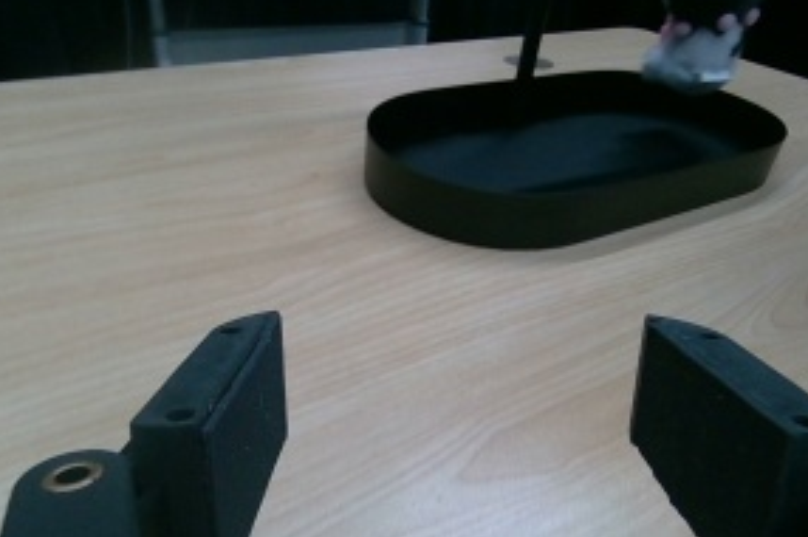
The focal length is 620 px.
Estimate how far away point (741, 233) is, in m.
0.342
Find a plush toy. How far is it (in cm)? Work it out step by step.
Location: (690, 60)
Opposite edges: (666, 22), (742, 42)
Span in the image = sqrt((742 - 666)**2 + (42 - 22)**2) = 79 px
True span ~ 5.0 cm
Distance = focal length * true span / span in the image = 620 * 5.0 / 79 = 39.2 cm
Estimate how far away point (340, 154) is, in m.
0.392
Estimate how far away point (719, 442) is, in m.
0.079
